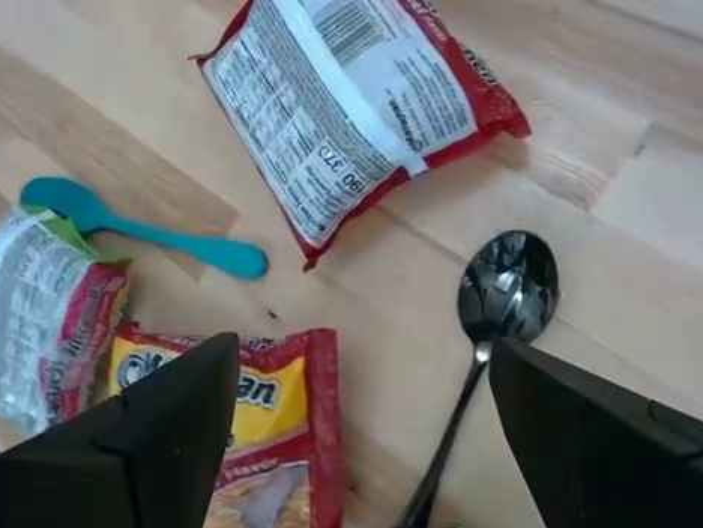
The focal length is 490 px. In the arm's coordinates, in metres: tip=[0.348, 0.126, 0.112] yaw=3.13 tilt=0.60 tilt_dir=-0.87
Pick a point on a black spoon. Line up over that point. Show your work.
Black spoon: pixel (509, 294)
Spot straight below the gripper: (457, 336)
Error right in the picture ≈ 0.024 m
Error up in the picture ≈ 0.017 m
Picture right, in the arm's axes = (cos(yaw), sin(yaw)) = (cos(3.13), sin(3.13)) = (-1.000, 0.012)
Picture up, in the arm's axes = (-sin(yaw), cos(yaw)) = (-0.012, -1.000)
Move = error right * picture right + error up * picture up = 0.024 * (-1.000, 0.012) + 0.017 * (-0.012, -1.000) = (-0.024, -0.017) m
New position = tip + move = (0.348, 0.126) + (-0.024, -0.017) = (0.324, 0.109) m
Length of the move = sqrt((-0.024)^2 + (-0.017)^2) = 0.029 m
Lined up before the move (within 0.02 m)? 0.029 >= 0.02, so no
